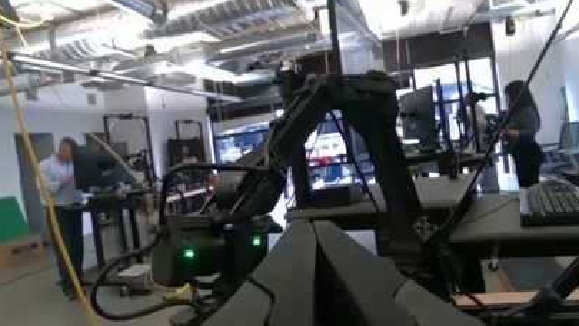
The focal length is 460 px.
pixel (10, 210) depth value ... 5.77 m.
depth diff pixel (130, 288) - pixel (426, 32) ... -1.07 m.
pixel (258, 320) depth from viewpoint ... 0.06 m.
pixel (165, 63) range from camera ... 5.50 m.
